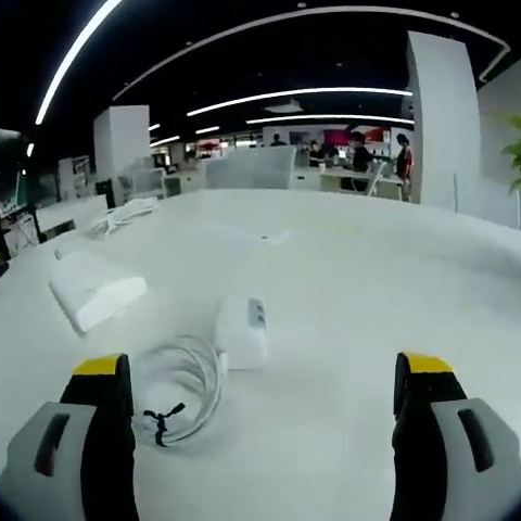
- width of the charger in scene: 32 mm
